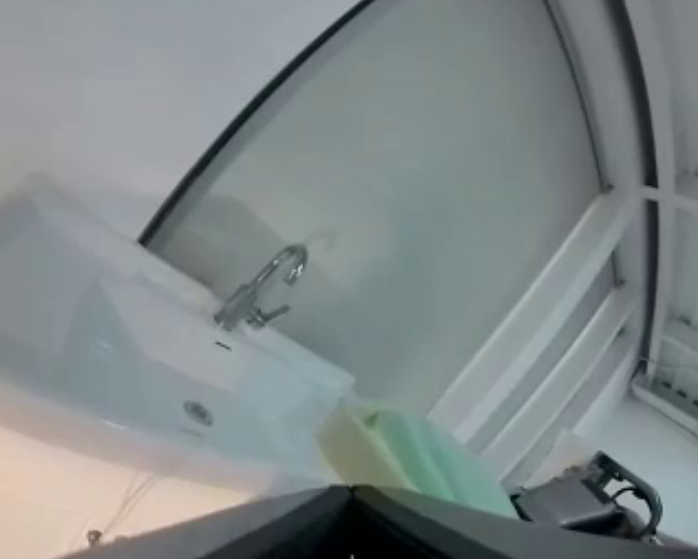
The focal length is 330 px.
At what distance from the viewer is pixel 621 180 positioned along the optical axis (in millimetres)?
1603

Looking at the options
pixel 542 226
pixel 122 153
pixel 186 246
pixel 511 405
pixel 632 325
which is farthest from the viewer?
pixel 632 325

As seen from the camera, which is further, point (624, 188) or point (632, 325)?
point (632, 325)

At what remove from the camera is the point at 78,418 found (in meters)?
0.23

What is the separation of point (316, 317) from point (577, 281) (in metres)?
1.41

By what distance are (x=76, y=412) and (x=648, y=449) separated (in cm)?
480.8

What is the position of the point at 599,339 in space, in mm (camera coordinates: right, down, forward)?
(1873, 398, 2116)

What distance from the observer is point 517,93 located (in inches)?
46.20

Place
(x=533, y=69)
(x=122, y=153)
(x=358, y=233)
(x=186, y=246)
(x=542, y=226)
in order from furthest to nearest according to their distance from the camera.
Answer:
(x=542, y=226), (x=533, y=69), (x=358, y=233), (x=186, y=246), (x=122, y=153)

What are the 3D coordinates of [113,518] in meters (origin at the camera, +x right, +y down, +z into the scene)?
(-0.299, 0.290, 0.300)

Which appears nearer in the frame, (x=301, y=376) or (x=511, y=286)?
(x=301, y=376)

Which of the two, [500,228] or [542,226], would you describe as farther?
[542,226]

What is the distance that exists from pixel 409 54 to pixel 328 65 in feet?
0.90

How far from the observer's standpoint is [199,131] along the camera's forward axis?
637 millimetres

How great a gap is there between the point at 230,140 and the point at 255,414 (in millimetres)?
687

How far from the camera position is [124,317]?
56.3 cm

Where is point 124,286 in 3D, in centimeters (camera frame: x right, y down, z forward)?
(-42.3, 0.3, 56.3)

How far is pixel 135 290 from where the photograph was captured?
1.884 feet

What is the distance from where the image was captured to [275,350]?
2.786 ft

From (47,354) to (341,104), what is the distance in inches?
35.03

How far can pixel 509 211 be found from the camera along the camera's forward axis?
1.37 m

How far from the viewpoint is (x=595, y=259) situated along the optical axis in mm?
1603

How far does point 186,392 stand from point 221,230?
0.43 meters
